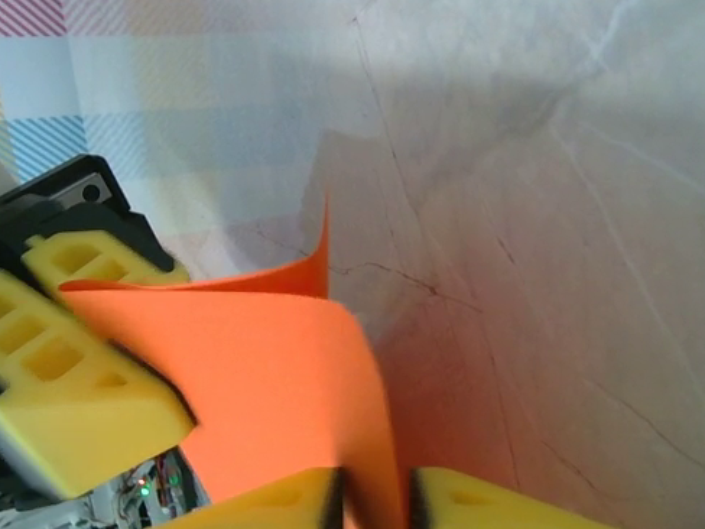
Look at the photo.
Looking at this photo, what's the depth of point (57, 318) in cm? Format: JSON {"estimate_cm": 13.3}
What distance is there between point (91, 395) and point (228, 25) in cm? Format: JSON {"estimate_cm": 12.2}
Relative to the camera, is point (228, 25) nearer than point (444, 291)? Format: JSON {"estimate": false}
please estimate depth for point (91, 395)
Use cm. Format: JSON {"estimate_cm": 12.0}
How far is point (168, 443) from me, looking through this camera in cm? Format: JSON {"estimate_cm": 12.7}
